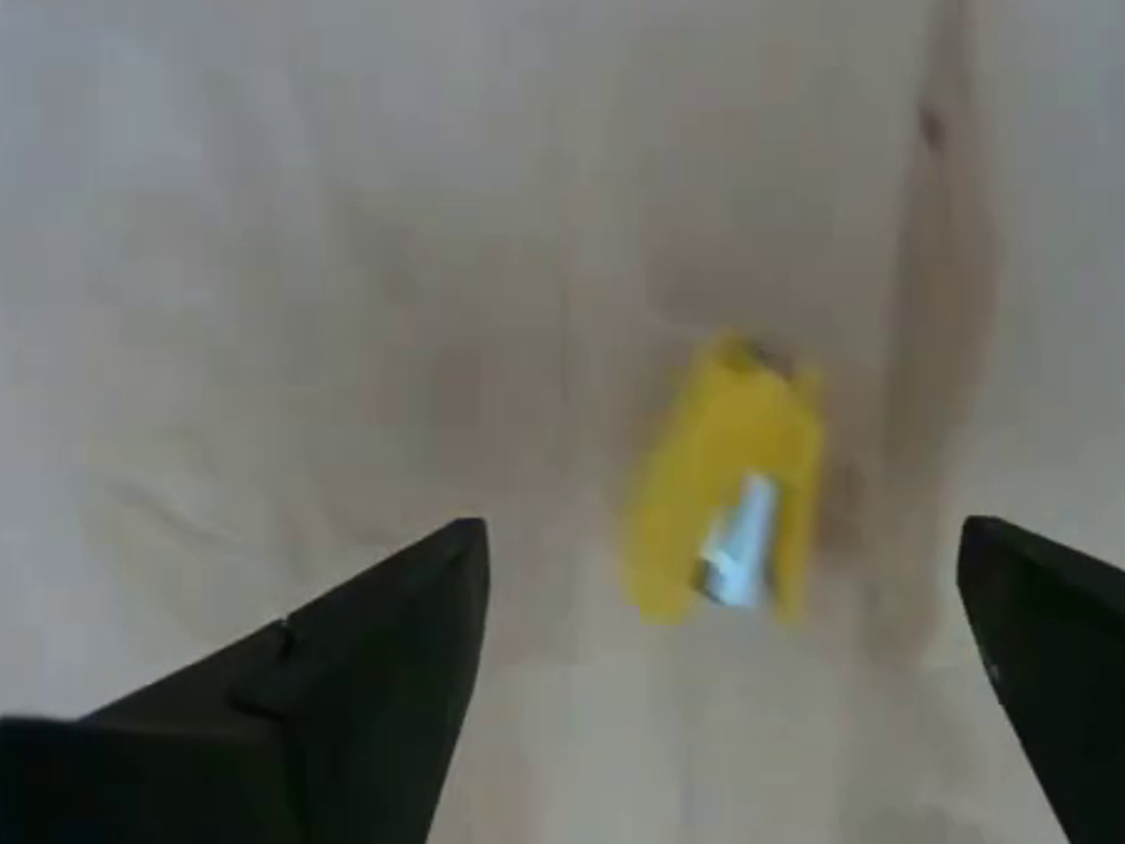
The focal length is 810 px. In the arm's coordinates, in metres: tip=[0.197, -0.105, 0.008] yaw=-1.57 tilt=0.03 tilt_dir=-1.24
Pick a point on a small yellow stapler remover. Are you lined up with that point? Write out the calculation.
Small yellow stapler remover: pixel (720, 481)
Going straight down, the gripper lands at: (714, 519)
Error right in the picture ≈ 0.000 m
Error up in the picture ≈ 0.006 m
Picture right, in the arm's axes = (cos(yaw), sin(yaw)) = (cos(-1.57), sin(-1.57)) = (0.001, -1.000)
Picture up, in the arm's axes = (-sin(yaw), cos(yaw)) = (1.000, 0.001)
Move = error right × picture right + error up × picture up = 0.000 × (0.001, -1.000) + 0.006 × (1.000, 0.001) = (0.006, 0.000) m
New position = tip + move = (0.197, -0.105) + (0.006, 0.000) = (0.203, -0.105) m
Length of the move = √(0.006² + 0.000²) = 0.006 m
Lined up (within 0.02 m)? 0.006 < 0.02, so yes
